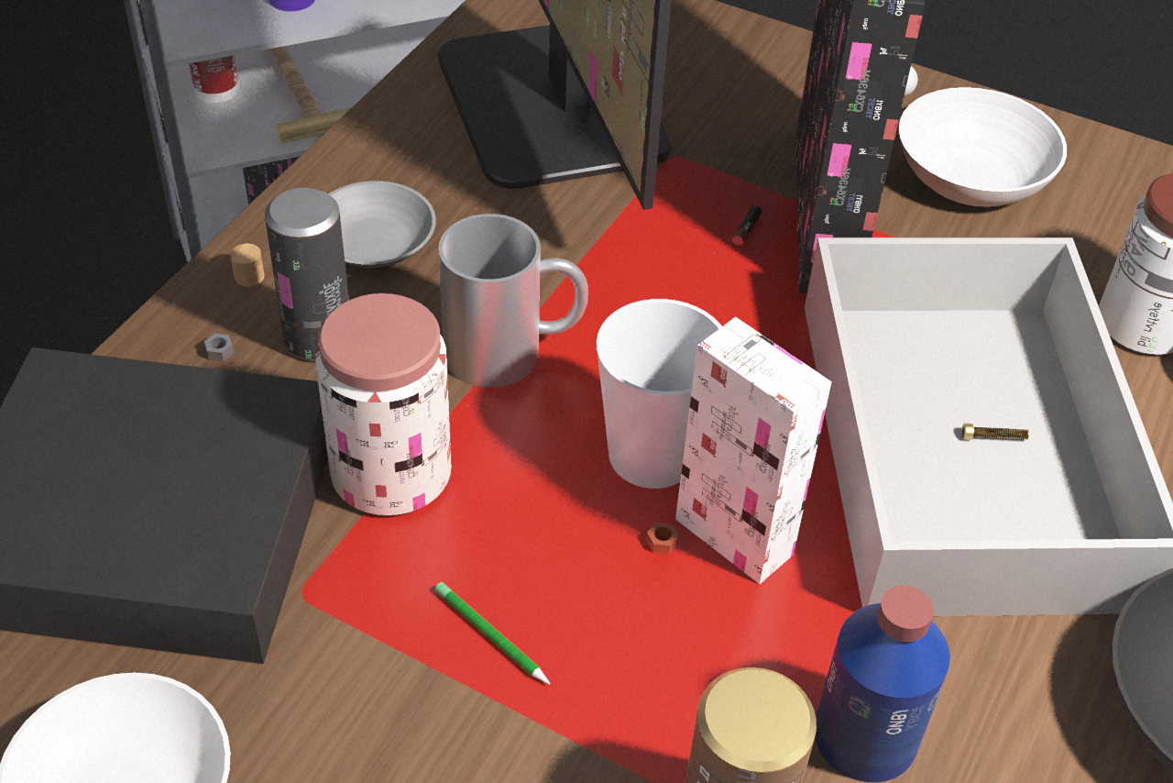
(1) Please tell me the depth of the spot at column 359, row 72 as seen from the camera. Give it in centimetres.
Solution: 224
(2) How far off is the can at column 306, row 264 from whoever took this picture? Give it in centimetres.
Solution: 112
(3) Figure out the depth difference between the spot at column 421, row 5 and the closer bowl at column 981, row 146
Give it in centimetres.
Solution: 65
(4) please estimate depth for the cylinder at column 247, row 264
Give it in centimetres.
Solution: 123
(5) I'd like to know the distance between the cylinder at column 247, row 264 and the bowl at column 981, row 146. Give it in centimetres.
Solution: 65
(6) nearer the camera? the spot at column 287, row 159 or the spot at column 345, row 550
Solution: spot at column 345, row 550
